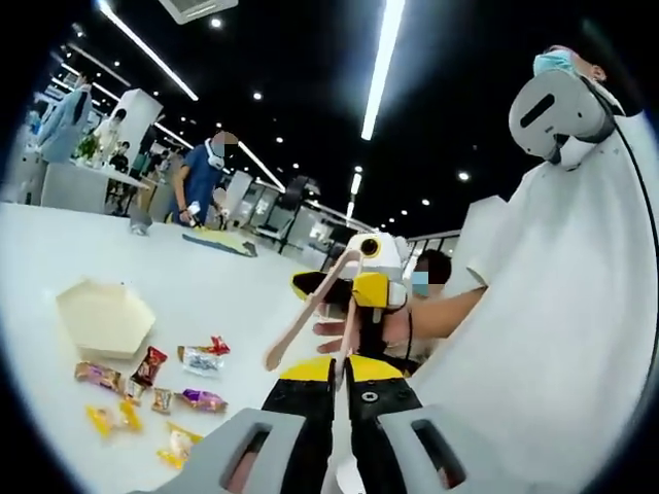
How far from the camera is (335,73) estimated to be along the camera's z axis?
6.594 ft

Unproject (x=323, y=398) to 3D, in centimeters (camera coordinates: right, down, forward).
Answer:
(-0.4, 5.3, 6.7)

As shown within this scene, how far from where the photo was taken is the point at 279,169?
565.2 cm

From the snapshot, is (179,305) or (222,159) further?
(222,159)

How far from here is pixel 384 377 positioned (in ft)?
0.27

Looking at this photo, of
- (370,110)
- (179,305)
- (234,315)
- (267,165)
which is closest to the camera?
(179,305)

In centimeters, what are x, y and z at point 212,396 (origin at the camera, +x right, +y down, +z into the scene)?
(-17.1, 19.8, 22.1)

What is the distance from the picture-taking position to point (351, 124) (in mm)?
2964

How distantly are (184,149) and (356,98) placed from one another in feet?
15.40

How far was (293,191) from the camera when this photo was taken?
7.322 feet

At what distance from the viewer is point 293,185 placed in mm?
2253

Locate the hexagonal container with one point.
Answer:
(103, 319)

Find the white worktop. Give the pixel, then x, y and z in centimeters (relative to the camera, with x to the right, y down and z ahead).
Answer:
(237, 298), at (-31.7, 14.3, 65.0)

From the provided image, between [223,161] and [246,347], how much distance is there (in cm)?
146.3

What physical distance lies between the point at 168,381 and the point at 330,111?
3562 mm

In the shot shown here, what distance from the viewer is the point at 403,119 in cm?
232.5

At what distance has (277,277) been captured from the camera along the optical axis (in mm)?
1166

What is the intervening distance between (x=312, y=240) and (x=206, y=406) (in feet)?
18.01

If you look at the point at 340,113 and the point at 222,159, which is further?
the point at 340,113
